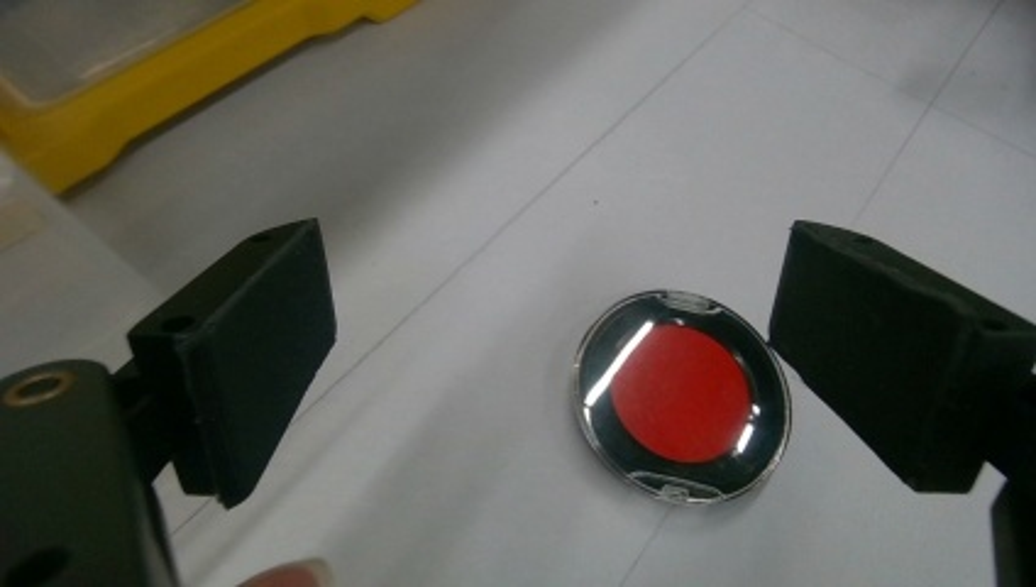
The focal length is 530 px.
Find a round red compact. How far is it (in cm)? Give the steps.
Position in the image: (680, 390)
Edges: (575, 397), (787, 397)
Apparent size = 787 - 575 = 212 px
Physical size ≈ 6.0 cm
Depth = focal length · physical size / apparent size = 530 · 6.0 / 212 = 15.0 cm
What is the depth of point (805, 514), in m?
0.145
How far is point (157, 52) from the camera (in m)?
0.171
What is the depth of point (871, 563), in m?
0.140
